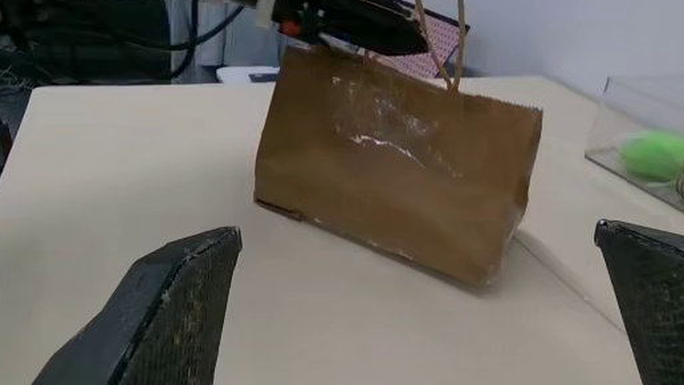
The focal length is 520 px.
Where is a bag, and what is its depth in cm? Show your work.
Position in the image: (408, 166)
Endpoints: (288, 50), (537, 145)
Span in pixels = √((537 − 288)² + (145 − 50)²) = 267 px
Real span ≈ 18.7 cm
Distance from the camera = focal length × real span / span in pixels = 520 × 18.7 / 267 = 36.4 cm
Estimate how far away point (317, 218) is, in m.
0.394
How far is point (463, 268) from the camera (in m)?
0.352
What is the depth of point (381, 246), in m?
0.377
